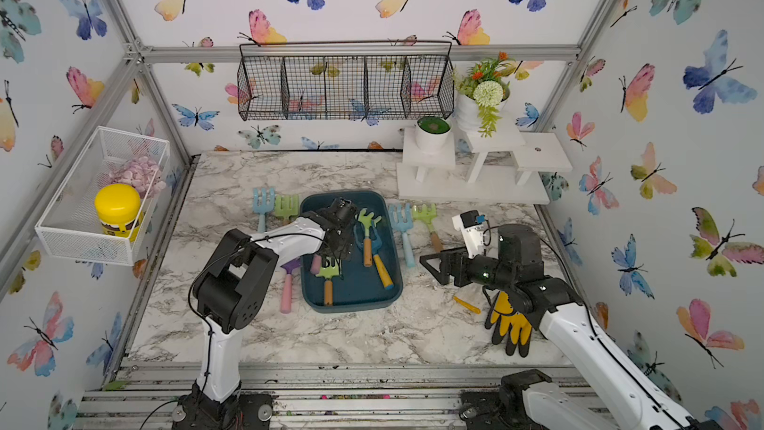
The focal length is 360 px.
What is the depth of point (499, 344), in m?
0.84
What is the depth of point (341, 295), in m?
0.91
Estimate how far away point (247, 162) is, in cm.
122.9
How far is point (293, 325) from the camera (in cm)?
87.8
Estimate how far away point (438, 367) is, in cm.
83.7
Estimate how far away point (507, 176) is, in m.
1.14
